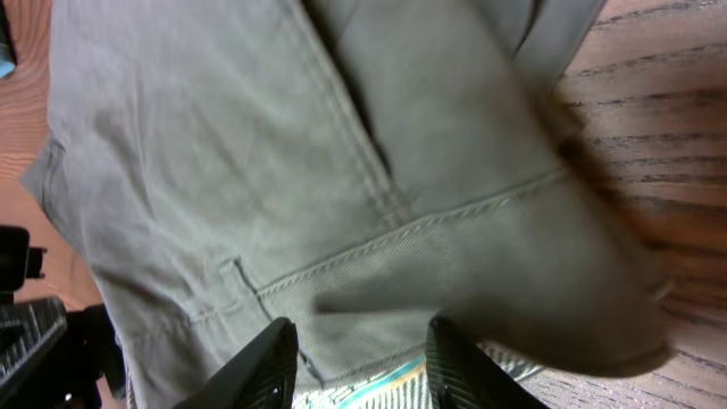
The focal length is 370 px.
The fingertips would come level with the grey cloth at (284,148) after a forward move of 2.3 inches.
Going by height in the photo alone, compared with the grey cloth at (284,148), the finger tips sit lower.
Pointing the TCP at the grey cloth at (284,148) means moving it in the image up.
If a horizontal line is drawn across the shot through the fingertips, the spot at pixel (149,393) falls below it.
